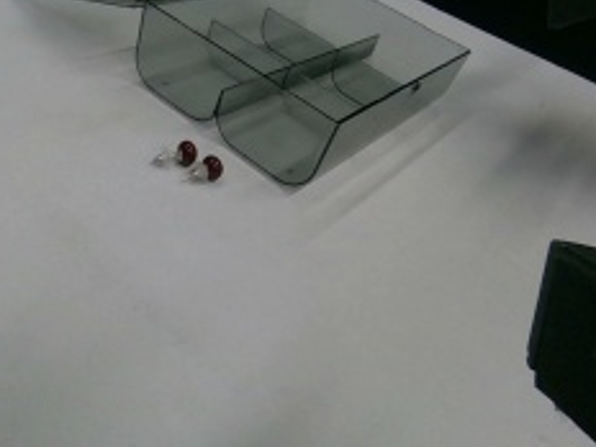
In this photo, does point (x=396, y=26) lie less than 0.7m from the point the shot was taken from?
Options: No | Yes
Yes

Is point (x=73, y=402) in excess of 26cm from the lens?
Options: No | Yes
No

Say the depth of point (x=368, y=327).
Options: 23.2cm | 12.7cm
23.2cm

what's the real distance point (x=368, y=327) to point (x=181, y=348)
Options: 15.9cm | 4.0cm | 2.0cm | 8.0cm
8.0cm

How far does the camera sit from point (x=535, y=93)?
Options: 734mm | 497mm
497mm

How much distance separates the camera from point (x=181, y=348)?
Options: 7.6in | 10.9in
7.6in

